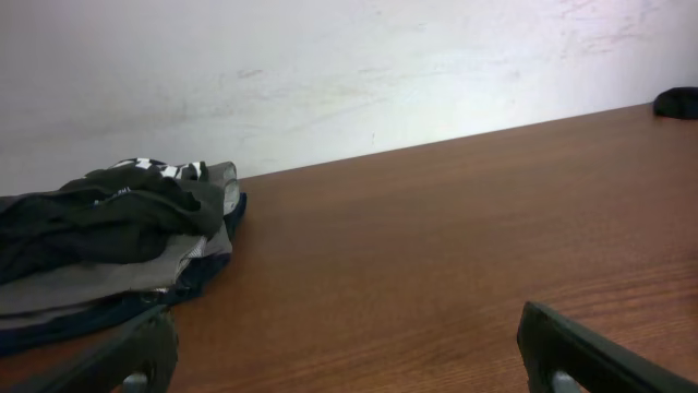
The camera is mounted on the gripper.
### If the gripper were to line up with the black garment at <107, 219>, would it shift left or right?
left

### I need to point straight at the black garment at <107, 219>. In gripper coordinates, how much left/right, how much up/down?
22.4 cm left; 8.9 cm down

